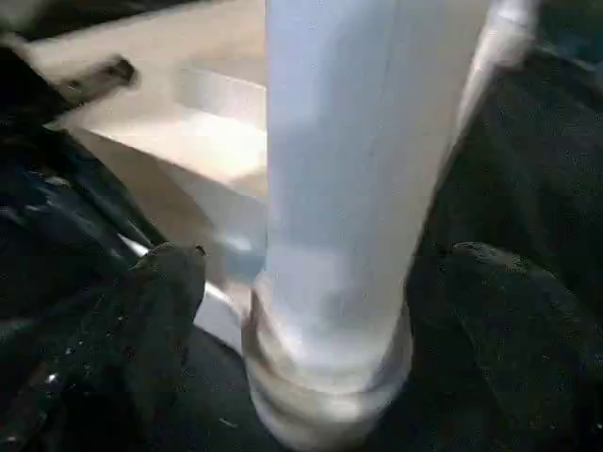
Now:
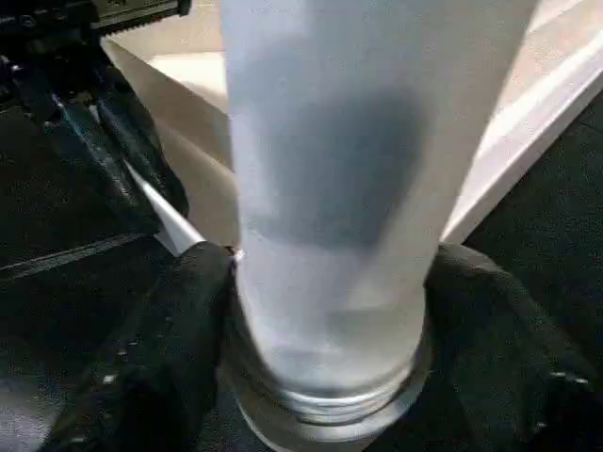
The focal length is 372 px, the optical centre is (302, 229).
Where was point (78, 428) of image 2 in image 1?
on the gripper
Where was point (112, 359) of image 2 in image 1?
on the gripper
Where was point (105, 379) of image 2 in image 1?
on the gripper
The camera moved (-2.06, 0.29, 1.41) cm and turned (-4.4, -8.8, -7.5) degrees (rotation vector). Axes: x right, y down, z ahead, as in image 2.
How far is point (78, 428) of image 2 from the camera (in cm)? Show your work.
Match in image 1: it moves with the camera, so can't triangulate
Depth ~ 4.8 cm
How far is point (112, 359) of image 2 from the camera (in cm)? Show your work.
Match in image 1: it moves with the camera, so can't triangulate
Depth ~ 5.5 cm
